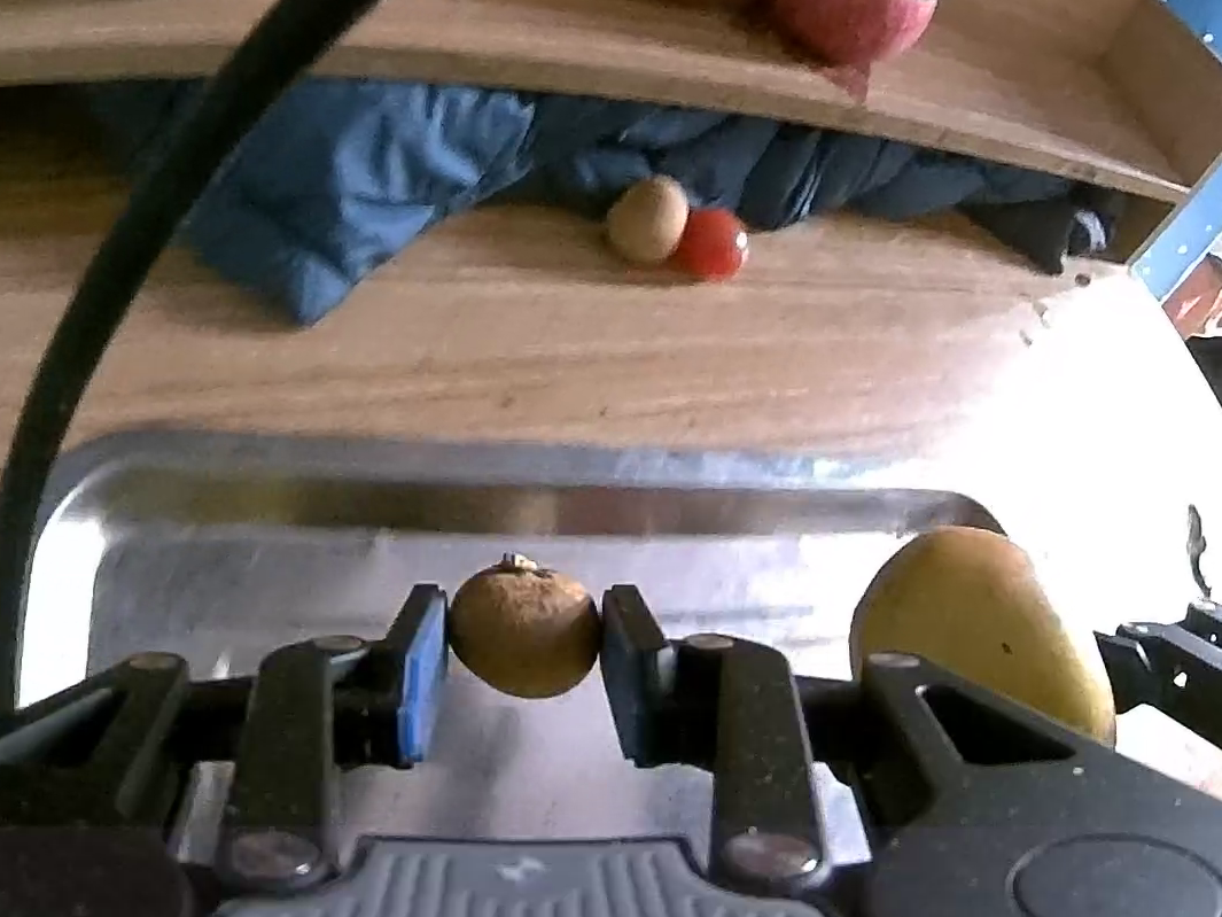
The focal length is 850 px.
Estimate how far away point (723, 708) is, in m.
0.085
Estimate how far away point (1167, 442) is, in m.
0.334
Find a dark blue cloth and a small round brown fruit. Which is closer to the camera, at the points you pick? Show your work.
Dark blue cloth: at (345, 172), depth ≈ 22.9 cm
Small round brown fruit: at (524, 622), depth ≈ 13.7 cm
Depths: 13.7 < 22.9
Closer: small round brown fruit
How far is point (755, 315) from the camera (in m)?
0.296
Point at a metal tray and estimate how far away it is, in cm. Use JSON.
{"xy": [218, 550], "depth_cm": 19.4}
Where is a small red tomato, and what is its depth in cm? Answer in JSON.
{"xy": [716, 245], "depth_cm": 28.7}
